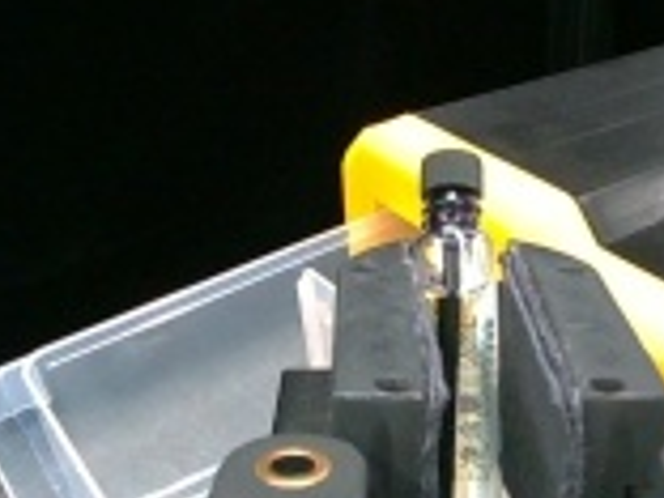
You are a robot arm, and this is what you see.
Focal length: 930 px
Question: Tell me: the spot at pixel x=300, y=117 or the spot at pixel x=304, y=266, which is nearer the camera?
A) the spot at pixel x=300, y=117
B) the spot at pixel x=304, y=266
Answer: B

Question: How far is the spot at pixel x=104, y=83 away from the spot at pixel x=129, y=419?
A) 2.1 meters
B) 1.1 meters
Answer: B

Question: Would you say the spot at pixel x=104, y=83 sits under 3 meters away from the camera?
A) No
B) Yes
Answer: B

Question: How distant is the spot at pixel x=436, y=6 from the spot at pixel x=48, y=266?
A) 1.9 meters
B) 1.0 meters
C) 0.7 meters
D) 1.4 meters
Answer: C

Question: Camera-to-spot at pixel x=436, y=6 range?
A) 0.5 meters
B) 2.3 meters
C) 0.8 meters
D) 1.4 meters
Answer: D

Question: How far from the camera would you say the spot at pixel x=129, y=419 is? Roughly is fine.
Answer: 0.2 meters

